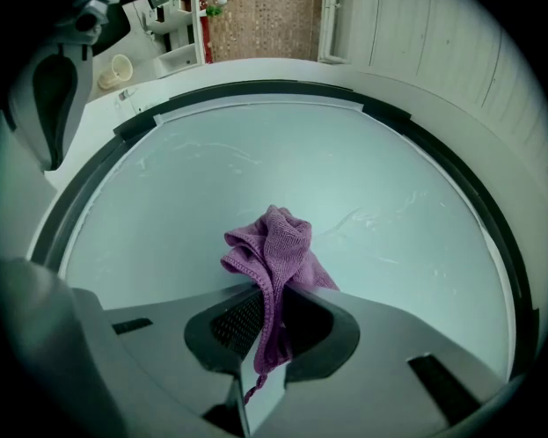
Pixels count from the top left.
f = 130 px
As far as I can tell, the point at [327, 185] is 20.1 centimeters from the camera.
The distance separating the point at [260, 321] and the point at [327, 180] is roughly 21.2 centimeters.
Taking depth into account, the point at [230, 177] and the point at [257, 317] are 20.1 centimeters apart.
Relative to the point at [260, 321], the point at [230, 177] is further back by 11.8 centimeters.
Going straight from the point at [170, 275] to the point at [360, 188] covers 29.7 centimeters.
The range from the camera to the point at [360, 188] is 19.9 centimeters.
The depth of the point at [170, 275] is 12.0 centimeters.
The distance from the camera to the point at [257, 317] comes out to 8.8 centimeters.
